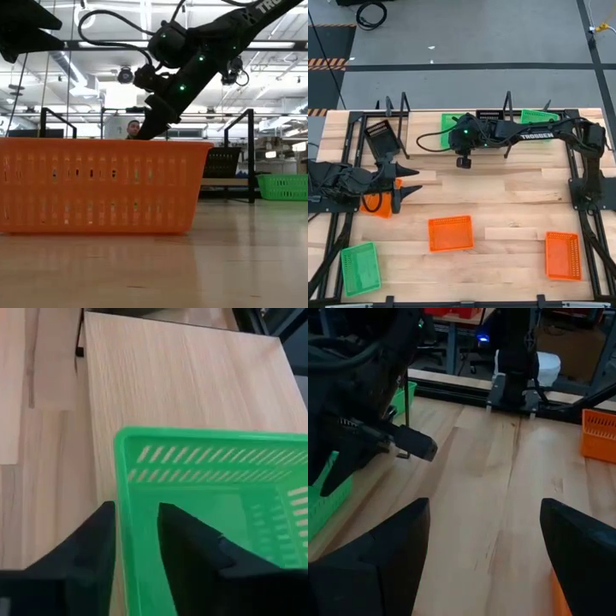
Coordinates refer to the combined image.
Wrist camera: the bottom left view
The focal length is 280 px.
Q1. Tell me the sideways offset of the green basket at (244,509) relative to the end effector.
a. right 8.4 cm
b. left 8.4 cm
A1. a. right 8.4 cm

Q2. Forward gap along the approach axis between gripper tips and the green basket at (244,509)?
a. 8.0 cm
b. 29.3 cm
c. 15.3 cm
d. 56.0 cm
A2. a. 8.0 cm

